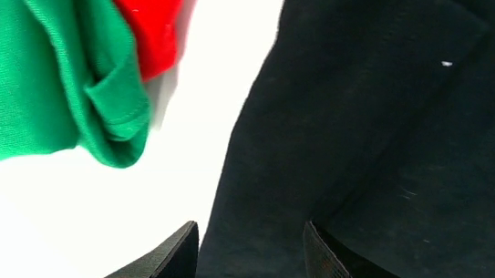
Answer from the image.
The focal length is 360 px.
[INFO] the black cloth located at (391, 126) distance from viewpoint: 5.0 inches.
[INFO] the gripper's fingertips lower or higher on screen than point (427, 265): Higher.
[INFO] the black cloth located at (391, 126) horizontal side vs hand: Right.
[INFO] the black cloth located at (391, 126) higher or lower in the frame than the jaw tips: Higher.
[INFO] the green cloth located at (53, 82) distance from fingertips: 3.7 inches.
